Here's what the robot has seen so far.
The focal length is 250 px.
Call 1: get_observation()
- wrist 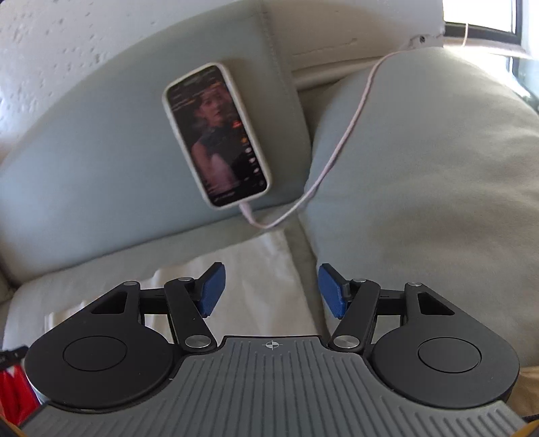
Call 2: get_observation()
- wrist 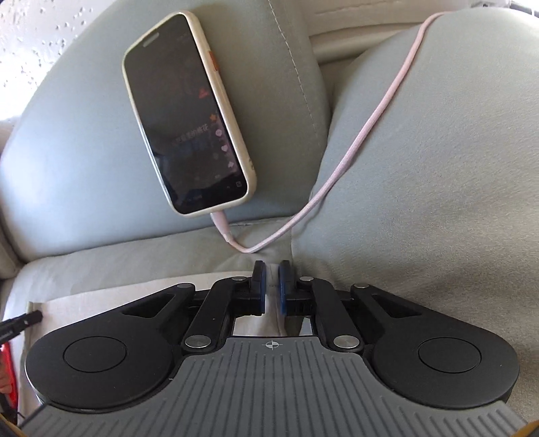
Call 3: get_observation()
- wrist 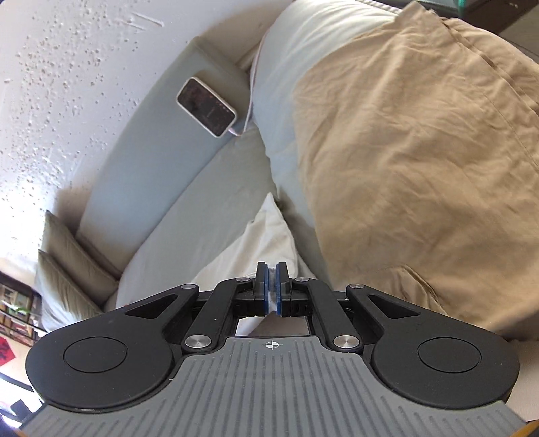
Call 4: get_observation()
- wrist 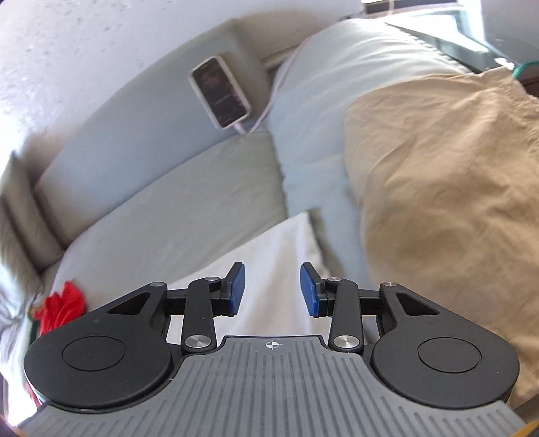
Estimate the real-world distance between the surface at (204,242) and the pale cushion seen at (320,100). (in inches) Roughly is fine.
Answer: Roughly 10 inches.
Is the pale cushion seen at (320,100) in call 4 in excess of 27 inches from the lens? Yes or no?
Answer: No.
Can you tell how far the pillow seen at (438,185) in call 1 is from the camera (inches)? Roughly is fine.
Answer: Roughly 6 inches.
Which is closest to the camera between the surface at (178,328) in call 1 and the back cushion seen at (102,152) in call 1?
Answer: The surface at (178,328) in call 1.
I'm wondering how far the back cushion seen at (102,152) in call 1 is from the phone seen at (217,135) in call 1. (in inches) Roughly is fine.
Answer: Roughly 7 inches.
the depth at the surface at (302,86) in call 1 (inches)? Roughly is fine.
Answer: Roughly 14 inches.
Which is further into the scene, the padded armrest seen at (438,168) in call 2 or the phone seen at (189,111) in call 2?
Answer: The phone.
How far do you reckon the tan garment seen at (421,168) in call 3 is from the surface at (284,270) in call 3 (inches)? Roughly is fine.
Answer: Roughly 4 inches.
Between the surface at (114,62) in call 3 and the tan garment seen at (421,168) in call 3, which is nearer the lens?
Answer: The tan garment seen at (421,168) in call 3.
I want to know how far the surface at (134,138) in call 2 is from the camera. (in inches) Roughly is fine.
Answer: Roughly 7 inches.
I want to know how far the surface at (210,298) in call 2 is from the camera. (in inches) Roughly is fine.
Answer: Roughly 3 inches.
